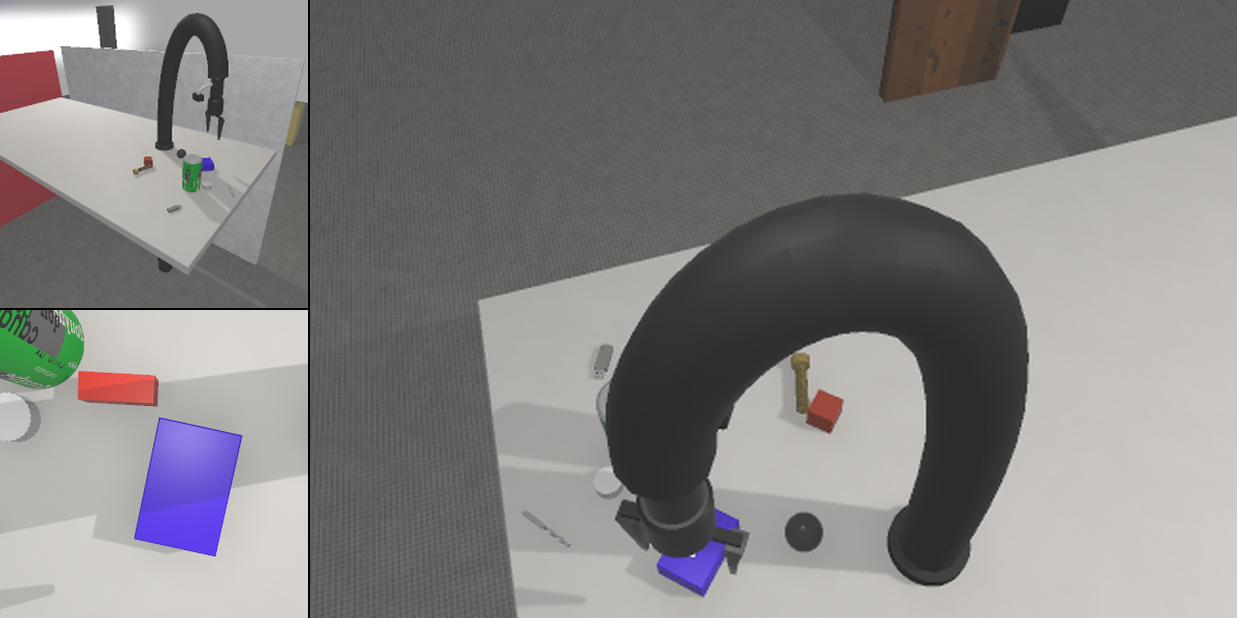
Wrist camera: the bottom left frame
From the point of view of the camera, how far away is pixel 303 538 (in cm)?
26.8

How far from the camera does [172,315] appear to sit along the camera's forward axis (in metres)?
0.276

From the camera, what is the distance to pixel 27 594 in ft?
0.988

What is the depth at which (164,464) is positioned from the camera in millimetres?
249

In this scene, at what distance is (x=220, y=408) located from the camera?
27.3cm

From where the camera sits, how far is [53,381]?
0.275m
